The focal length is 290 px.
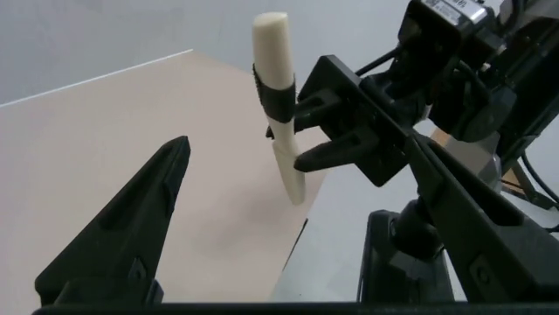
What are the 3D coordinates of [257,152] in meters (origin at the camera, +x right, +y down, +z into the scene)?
(-0.039, -0.019, 0.538)

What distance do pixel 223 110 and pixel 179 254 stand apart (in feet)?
1.21

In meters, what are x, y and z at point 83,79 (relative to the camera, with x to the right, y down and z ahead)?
(-0.400, -0.173, 0.575)

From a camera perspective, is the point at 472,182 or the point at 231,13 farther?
the point at 231,13

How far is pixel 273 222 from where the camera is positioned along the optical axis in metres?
0.41

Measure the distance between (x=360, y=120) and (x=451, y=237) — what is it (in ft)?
0.60

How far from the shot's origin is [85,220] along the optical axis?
13.40 inches

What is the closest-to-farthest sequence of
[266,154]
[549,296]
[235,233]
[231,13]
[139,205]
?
[549,296] < [139,205] < [235,233] < [266,154] < [231,13]

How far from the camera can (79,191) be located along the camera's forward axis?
370 mm

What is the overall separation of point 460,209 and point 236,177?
0.40 metres

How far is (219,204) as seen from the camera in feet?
1.36

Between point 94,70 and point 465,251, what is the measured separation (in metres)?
0.71

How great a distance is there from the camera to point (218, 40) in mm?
991

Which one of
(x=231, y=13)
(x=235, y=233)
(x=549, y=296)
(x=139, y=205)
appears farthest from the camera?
(x=231, y=13)

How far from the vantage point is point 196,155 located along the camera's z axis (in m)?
0.49

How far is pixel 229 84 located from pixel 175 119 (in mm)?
236

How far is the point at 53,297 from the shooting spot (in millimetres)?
64

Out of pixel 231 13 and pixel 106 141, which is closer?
pixel 106 141

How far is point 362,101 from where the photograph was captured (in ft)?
0.85

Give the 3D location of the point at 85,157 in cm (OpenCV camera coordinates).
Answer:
(-28.7, -0.8, 41.8)

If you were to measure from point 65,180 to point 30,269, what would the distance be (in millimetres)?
130

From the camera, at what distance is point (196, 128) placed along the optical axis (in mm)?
548

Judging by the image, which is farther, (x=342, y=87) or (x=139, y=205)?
(x=342, y=87)
